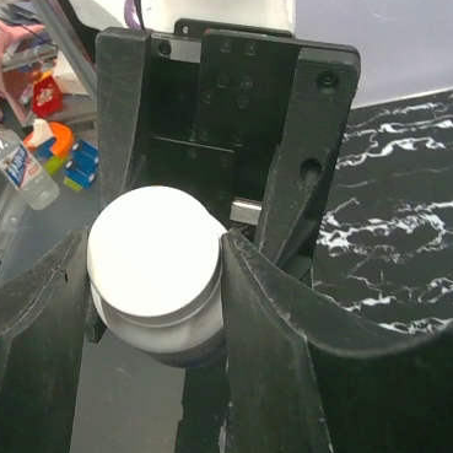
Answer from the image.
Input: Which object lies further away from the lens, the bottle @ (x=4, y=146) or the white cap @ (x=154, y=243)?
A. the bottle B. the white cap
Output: A
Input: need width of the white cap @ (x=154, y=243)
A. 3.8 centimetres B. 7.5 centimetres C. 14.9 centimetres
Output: A
